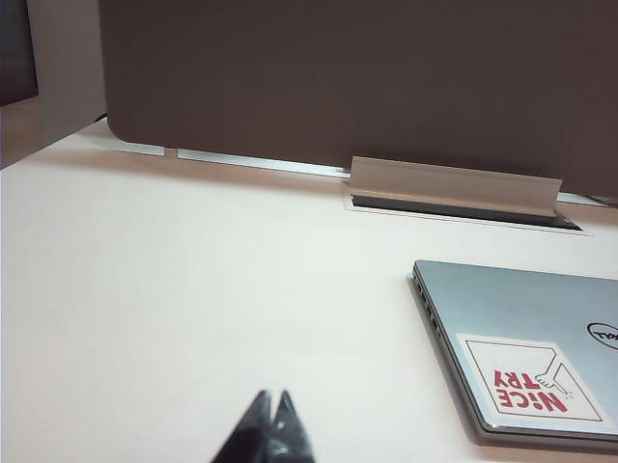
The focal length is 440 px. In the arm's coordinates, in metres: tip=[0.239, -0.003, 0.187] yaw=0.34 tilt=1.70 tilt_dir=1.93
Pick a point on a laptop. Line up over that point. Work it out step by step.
Laptop: at (521, 329)
Where the gripper would land: below the picture
Gap right in the picture ≈ 0.207 m
Gap up in the picture ≈ 0.267 m
Picture right, in the arm's axes = (cos(yaw), sin(yaw)) = (cos(0.34), sin(0.34)) = (0.943, 0.333)
Picture up, in the arm's axes = (-sin(yaw), cos(yaw)) = (-0.333, 0.943)
Move = gap right × picture right + gap up × picture up = 0.207 × (0.943, 0.333) + 0.267 × (-0.333, 0.943) = (0.106, 0.321) m
New position = tip + move = (0.239, -0.003) + (0.106, 0.321) = (0.345, 0.318) m
Distance to move = √(0.106² + 0.321²) = 0.338 m
Already lined up (within 0.02 m)? 0.338 ≥ 0.02, so no
